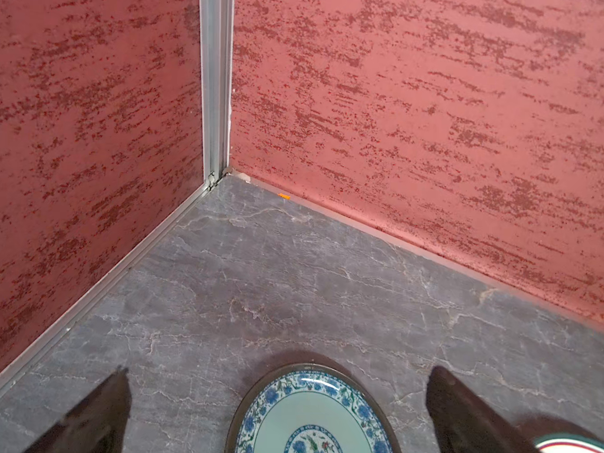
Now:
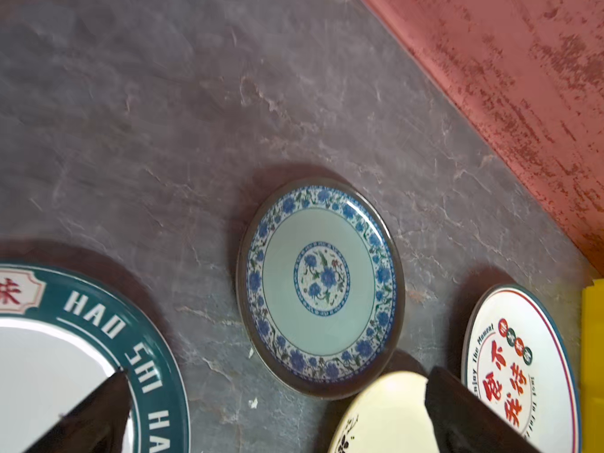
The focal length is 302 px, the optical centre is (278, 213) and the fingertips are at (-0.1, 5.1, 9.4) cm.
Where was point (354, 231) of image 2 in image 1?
[341, 407]
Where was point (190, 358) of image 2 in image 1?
out of view
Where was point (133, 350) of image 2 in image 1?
out of view
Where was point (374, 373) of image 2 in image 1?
out of view
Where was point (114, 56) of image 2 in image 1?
[145, 317]
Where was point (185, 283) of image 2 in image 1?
out of view
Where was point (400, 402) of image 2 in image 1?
out of view
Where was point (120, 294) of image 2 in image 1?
out of view
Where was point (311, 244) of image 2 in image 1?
[298, 429]
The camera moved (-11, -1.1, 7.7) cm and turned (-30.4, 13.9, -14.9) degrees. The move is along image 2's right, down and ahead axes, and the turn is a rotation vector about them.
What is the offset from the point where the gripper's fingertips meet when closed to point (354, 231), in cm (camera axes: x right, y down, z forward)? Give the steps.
In image 1: (341, 407)
Lens distortion: small
Corrected for the turn = (341, 407) rotated by (30.4, -13.9, 14.9) degrees = (238, 225)
Shift in x = 238 - 354 = -116 px
Pixels from centre = 238 - 278 = -40 px
Depth = (focal length × move right - pixels from centre × move ahead) / shift = (302 × (-11) - (-40) × 7.7) / (-116) = (-3322 - (-308)) / (-116) = -3014 / (-116) = 26.0 cm
Right of the camera = (x - centre x) × depth / focal length = (354 - 278) × 26.0 / 302 = 6.5 cm
Down from the camera = (y - centre y) × depth / focal length = (231 - 213) × 26.0 / 302 = 1.5 cm
Offset = (right, down, depth) - fingertips = (6.5, 1.5, 26.0) - (-0.1, 5.1, 9.4) = (6.6, -3.6, 16.6) cm
Is that point where the fingertips would close? no
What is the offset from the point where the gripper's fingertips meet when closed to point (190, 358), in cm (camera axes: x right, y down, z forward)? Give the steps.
In image 1: out of view, so can't triangulate
Depth by eye ≈ 18.9 cm
Right of the camera ≈ -5.5 cm
Down from the camera ≈ 8.5 cm
Offset = (right, down, depth) - fingertips = (-5.5, 8.5, 18.9) - (-0.1, 5.1, 9.4) = (-5.4, 3.4, 9.5) cm
Is that point where the fingertips would close? no
